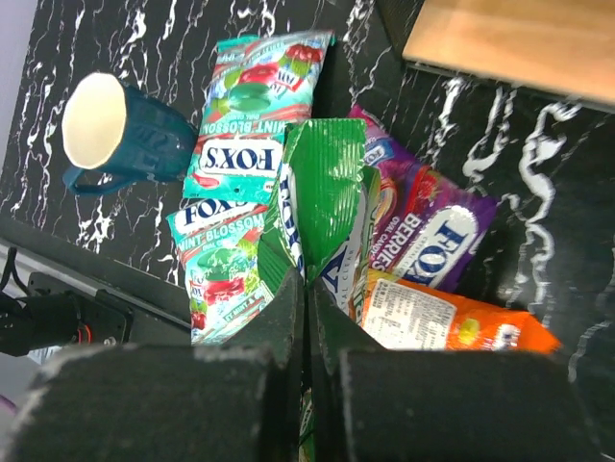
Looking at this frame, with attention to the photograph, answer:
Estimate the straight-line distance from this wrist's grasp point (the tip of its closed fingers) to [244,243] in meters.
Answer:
0.207

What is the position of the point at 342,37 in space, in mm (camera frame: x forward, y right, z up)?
(350, 29, 185)

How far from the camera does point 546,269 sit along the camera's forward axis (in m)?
0.271

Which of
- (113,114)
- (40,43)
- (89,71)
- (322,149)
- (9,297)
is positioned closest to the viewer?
(322,149)

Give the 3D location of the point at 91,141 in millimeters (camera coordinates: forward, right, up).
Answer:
(325, -192, 81)

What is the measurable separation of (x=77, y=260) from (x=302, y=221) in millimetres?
479

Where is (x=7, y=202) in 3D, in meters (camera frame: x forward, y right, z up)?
(0.564, -0.462, 0.049)

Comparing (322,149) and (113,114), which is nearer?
(322,149)

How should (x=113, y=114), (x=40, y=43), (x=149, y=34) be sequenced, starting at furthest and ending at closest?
1. (x=40, y=43)
2. (x=149, y=34)
3. (x=113, y=114)

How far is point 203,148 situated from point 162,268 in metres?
0.148

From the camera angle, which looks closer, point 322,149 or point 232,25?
point 322,149

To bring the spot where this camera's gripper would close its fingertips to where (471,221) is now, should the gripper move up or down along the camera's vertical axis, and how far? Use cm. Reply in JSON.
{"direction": "up", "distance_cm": 2.9}

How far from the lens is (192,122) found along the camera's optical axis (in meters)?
0.420

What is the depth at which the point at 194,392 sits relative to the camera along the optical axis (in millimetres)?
34

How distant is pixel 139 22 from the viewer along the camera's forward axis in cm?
46.7

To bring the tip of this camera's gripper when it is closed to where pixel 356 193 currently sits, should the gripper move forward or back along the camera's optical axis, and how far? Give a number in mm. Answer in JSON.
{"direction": "back", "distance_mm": 21}

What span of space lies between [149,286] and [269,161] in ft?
0.714

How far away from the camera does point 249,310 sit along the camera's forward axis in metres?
0.346

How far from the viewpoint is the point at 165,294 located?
422 mm

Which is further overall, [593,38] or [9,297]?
[9,297]

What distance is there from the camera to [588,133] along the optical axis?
10.43 inches

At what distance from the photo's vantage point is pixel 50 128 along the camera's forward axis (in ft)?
1.739

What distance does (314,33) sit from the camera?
34.4 cm

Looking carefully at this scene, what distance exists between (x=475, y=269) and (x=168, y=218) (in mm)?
296

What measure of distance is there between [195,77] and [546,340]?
415 millimetres

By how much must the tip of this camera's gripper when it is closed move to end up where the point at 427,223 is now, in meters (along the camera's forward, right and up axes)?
(0.124, 0.086, 0.028)

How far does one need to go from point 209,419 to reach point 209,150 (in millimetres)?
350
